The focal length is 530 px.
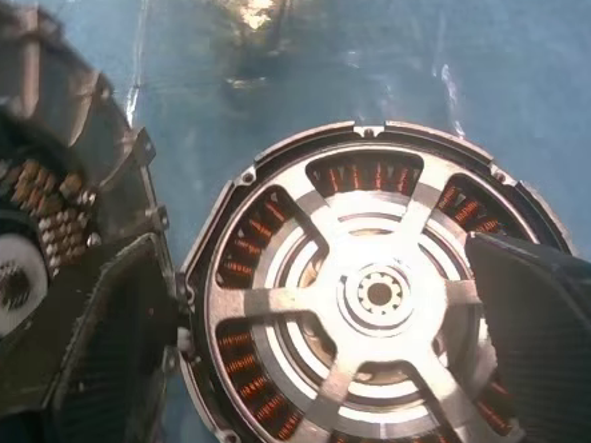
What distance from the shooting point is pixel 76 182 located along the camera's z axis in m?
0.107

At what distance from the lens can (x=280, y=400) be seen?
0.400ft

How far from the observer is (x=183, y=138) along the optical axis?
177 mm

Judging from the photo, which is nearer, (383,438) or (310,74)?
(383,438)

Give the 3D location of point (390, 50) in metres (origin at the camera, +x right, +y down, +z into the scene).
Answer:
(0.033, -0.061, 0.187)

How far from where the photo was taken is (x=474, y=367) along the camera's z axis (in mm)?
122

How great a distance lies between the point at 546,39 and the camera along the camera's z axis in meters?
0.186

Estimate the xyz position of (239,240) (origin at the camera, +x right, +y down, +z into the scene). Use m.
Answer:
(-0.014, 0.005, 0.134)

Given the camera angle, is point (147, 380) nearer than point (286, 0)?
Yes

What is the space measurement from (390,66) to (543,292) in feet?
0.401

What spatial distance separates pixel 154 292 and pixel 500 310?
0.208ft

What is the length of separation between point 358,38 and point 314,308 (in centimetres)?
10.8

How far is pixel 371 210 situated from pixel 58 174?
7.6cm

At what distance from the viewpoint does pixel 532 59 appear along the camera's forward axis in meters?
0.183

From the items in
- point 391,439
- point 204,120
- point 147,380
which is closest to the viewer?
point 147,380

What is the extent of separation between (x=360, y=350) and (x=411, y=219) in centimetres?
3.5

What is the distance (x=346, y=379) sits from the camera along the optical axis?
122 mm

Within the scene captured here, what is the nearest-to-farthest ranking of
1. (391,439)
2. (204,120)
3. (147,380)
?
(147,380)
(391,439)
(204,120)

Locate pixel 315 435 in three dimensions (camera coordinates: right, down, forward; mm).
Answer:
(4, 47, 118)

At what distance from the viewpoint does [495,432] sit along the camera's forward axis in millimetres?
115

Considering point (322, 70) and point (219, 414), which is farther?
point (322, 70)

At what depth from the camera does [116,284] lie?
0.077 metres
